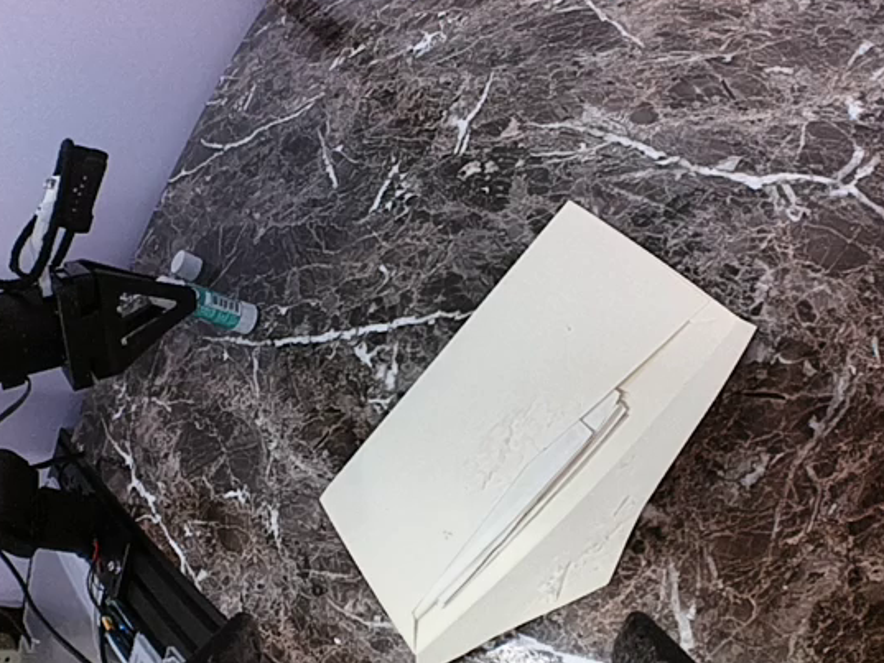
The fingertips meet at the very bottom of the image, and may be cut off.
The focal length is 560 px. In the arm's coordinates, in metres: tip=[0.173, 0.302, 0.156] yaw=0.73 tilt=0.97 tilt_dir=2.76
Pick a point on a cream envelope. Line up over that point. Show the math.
Cream envelope: pixel (489, 504)
Spot straight below the gripper: (635, 597)
Error right in the image ≈ -0.064 m
Error up in the image ≈ 0.047 m
Image right, in the arm's axes = (cos(yaw), sin(yaw)) = (cos(0.73), sin(0.73)) = (0.745, 0.667)
Image up, in the arm's axes = (-sin(yaw), cos(yaw)) = (-0.667, 0.745)
Move = error right × image right + error up × image up = -0.064 × (0.745, 0.667) + 0.047 × (-0.667, 0.745) = (-0.079, -0.008) m
Target = tip + move = (0.173, 0.302) + (-0.079, -0.008) = (0.094, 0.294) m
Length of the move = √((-0.079)² + (-0.008)²) = 0.079 m
Lined up before moving (within 0.02 m)? 0.079 ≥ 0.02, so no
